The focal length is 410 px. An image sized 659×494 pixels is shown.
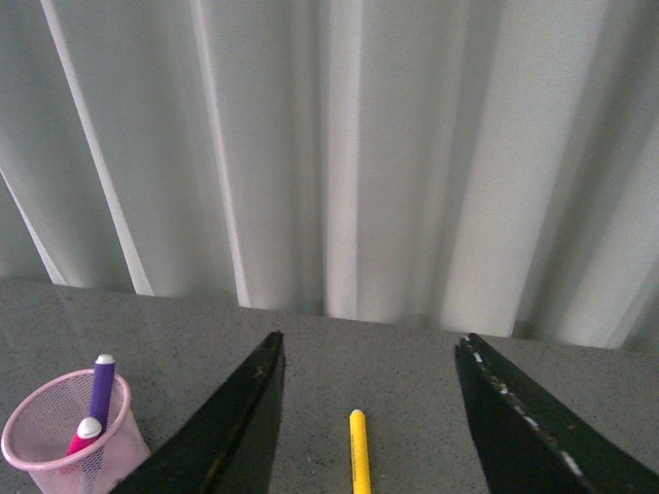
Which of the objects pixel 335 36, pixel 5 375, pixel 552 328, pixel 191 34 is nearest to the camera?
pixel 335 36

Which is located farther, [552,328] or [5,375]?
[552,328]

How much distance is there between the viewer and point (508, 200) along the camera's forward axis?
0.44 metres

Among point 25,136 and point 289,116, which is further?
point 25,136

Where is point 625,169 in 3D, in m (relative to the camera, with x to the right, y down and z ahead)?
(0.308, -0.087, 0.423)

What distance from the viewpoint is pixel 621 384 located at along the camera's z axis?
476mm

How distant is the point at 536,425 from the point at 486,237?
0.44 m

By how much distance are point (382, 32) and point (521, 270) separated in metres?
0.30

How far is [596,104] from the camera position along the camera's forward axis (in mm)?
406

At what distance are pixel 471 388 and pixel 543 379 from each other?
1.545ft

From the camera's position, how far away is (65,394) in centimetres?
35.8

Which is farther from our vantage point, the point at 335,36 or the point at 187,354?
the point at 187,354

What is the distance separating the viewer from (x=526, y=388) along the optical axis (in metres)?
0.08

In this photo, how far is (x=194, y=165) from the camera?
1.797 feet

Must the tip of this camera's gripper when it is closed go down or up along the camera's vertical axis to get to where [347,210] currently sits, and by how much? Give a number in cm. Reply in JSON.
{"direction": "up", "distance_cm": 7.1}

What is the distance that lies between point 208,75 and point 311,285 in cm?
31.5

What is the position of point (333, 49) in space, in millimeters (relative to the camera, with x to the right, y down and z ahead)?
(3, -198, 398)

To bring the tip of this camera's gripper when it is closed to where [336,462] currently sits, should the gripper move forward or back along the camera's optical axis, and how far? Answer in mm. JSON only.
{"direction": "forward", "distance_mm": 297}

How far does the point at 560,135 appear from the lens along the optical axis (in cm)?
38.8

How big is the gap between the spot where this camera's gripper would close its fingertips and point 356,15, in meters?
0.35

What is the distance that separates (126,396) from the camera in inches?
13.31

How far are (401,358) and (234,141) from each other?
1.078ft

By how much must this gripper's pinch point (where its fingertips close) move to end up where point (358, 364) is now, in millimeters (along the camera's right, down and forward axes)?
(28, 117, 406)

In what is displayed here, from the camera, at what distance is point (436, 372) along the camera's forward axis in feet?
1.62

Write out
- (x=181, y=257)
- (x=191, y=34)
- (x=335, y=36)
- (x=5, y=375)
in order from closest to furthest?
(x=335, y=36), (x=191, y=34), (x=5, y=375), (x=181, y=257)

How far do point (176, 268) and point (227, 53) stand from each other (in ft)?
1.08

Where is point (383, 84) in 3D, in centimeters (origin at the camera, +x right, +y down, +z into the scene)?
(5.2, -16.3, 39.7)
